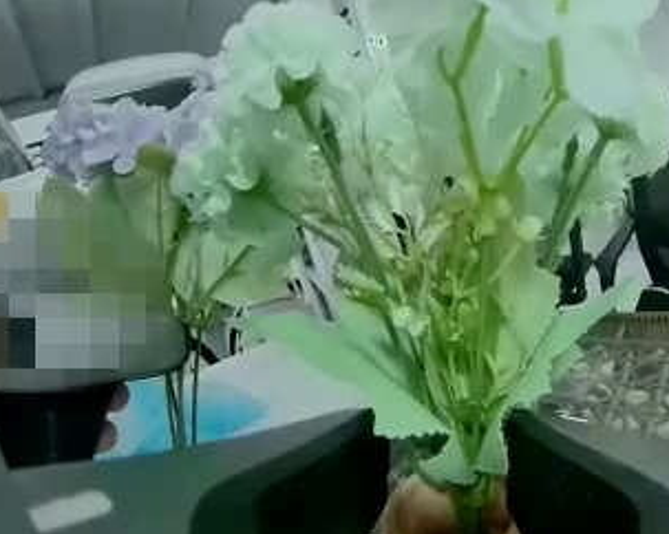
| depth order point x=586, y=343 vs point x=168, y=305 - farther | Point x=586, y=343. |
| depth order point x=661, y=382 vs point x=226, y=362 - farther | Point x=226, y=362. |
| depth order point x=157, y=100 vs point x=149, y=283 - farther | Point x=157, y=100. |
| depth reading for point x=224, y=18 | 28.0 inches. |
